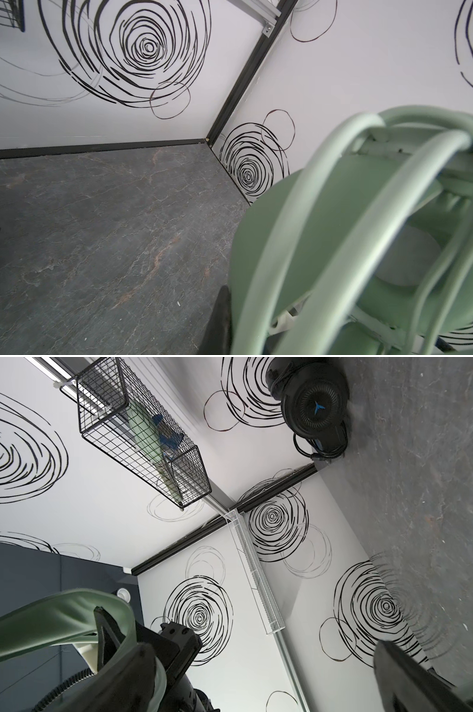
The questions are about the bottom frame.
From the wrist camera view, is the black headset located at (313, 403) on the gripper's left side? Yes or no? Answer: no
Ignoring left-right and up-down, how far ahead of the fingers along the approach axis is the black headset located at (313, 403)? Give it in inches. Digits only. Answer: 12.5
